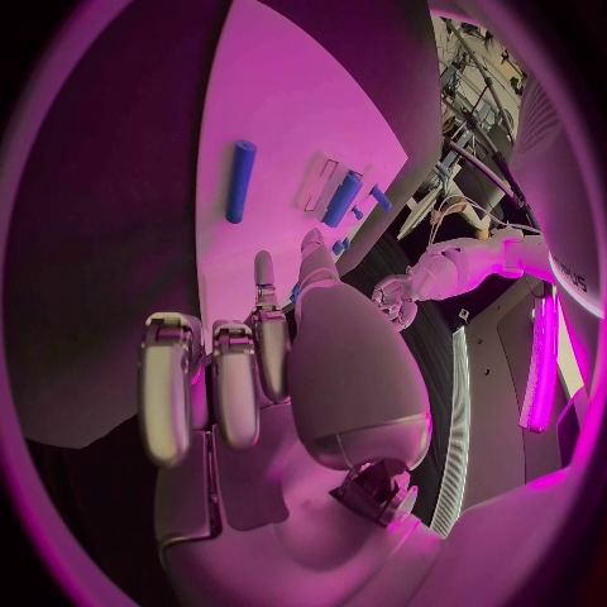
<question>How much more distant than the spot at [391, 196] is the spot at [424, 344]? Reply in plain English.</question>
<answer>Around 122.8 centimeters, I think.</answer>
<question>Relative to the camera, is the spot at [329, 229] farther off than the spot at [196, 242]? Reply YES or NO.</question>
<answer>YES.</answer>
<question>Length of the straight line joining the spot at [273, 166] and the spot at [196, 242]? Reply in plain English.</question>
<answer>I get 8.3 centimeters.</answer>
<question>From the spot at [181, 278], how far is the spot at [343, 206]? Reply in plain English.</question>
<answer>Somewhere around 19.0 centimeters.</answer>
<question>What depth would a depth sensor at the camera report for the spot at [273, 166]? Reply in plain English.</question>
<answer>12.4 centimeters.</answer>
